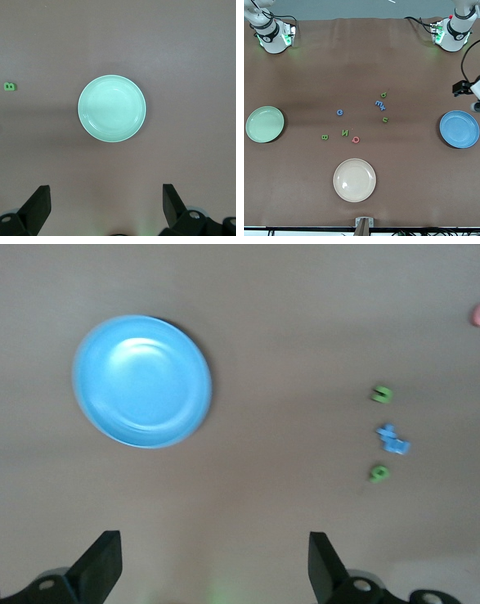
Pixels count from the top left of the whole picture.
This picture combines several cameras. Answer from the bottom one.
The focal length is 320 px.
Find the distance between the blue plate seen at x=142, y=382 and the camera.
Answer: roughly 0.491m
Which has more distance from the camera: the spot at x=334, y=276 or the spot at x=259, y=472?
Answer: the spot at x=259, y=472
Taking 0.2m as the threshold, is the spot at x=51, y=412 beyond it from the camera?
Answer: yes
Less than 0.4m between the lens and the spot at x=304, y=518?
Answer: no
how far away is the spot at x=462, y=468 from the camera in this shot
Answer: roughly 0.566m
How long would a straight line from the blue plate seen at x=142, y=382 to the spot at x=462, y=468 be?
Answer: roughly 0.573m
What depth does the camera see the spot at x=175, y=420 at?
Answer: roughly 0.508m
